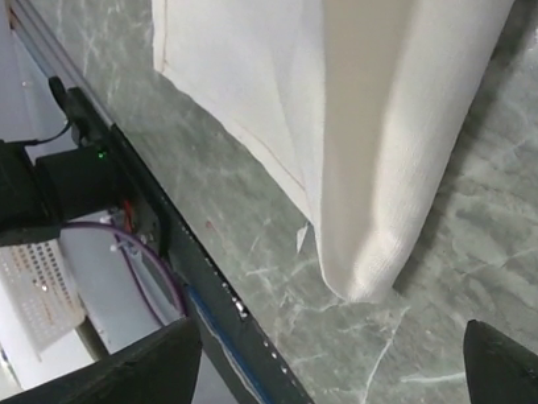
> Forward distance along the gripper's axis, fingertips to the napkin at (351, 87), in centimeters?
9.7
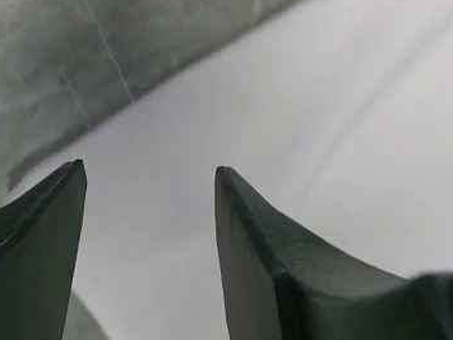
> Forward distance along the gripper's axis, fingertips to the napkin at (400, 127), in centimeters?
8.5
